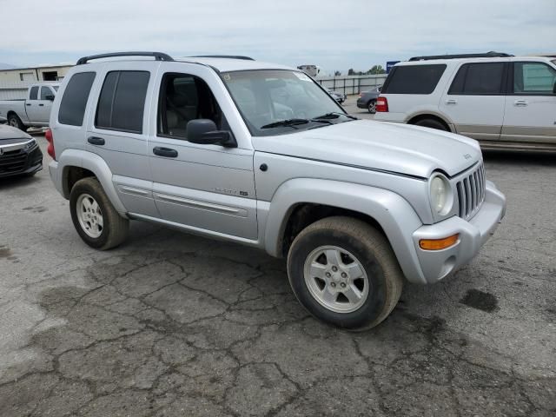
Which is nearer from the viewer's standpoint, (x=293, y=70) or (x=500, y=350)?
(x=500, y=350)

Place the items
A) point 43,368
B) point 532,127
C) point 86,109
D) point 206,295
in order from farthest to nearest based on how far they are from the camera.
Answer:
point 532,127 → point 86,109 → point 206,295 → point 43,368

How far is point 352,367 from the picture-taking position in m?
2.93

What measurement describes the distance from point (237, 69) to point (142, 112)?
3.06ft

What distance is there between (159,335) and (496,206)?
2723 millimetres

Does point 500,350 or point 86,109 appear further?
point 86,109

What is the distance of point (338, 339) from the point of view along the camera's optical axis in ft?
10.7

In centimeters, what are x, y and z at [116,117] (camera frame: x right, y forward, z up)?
(-149, 443, 84)

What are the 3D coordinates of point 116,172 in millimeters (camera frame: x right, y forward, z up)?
(-1505, 4480, 337)

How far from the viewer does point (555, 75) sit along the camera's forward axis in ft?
26.2

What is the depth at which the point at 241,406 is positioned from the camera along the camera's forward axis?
262 cm

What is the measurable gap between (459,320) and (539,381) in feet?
2.50

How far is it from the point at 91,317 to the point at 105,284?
2.00 ft

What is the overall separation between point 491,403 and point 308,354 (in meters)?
1.08

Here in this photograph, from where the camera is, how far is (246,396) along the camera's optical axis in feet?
8.83

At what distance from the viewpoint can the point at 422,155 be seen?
3.16m

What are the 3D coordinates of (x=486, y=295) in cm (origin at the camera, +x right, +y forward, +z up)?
(165, 379, -69)

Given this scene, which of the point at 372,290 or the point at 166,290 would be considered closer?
the point at 372,290

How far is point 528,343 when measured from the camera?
3.12 m

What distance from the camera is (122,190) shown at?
4.45 metres

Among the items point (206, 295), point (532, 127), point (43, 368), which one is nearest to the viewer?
point (43, 368)

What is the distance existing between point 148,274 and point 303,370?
6.67 ft

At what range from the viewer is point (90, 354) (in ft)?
10.3
